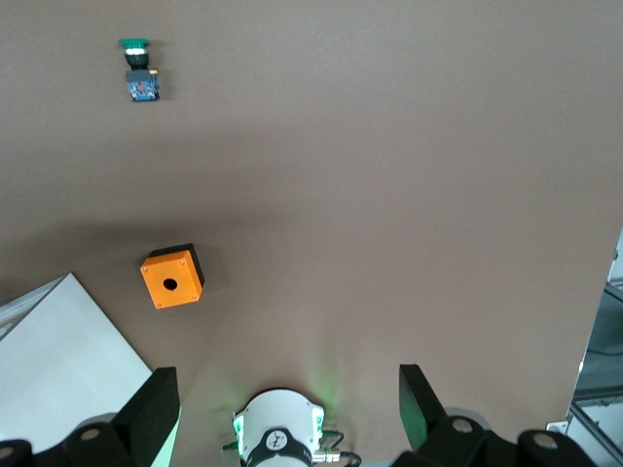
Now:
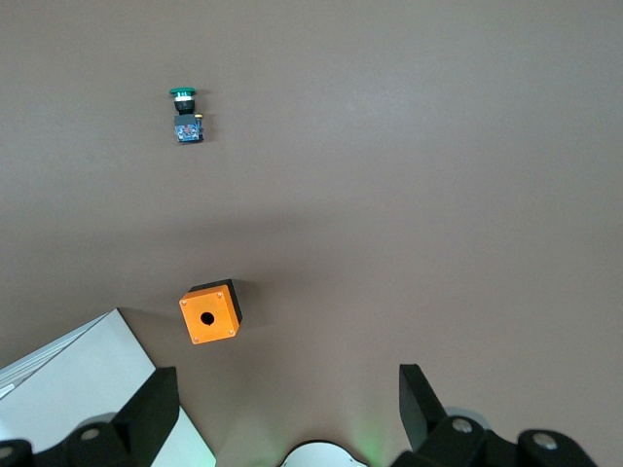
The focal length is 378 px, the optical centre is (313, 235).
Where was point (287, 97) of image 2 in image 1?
[251, 56]
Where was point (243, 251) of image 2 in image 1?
[205, 215]
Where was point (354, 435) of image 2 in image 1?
[310, 381]
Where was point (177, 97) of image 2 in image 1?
[128, 50]
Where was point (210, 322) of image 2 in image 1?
[173, 287]
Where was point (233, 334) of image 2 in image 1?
[196, 298]
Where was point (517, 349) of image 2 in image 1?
[458, 306]
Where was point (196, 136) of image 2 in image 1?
[151, 95]
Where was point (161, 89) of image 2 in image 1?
[108, 36]
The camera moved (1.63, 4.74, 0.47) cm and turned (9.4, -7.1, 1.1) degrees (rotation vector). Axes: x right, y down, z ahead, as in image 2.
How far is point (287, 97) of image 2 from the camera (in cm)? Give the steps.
In image 1: (251, 56)
Lens distortion: small
Corrected for the turn = (251, 56) rotated by (-9.4, 7.1, -1.1) degrees = (298, 129)
Shift in y = 129 - 97 = 32 px
Pixels from centre = 129 - 235 = -106 px
Depth = (focal length × move down - pixels from centre × move ahead) / shift = (378 × 4.74 - (-106) × 0.47) / 32 = (1791.72 - (-49.82)) / 32 = 1841.54 / 32 = 57.5 cm
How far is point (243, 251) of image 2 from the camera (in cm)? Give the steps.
In image 1: (205, 215)
Lens distortion: small
Corrected for the turn = (205, 215) rotated by (-9.4, 7.1, -1.1) degrees = (254, 279)
Shift in y = 279 - 251 = 28 px
Pixels from centre = 279 - 235 = 44 px
Depth = (focal length × move down - pixels from centre × move ahead) / shift = (378 × 4.74 - 44 × 0.47) / 28 = (1791.72 - 20.68) / 28 = 1771.04 / 28 = 63.3 cm
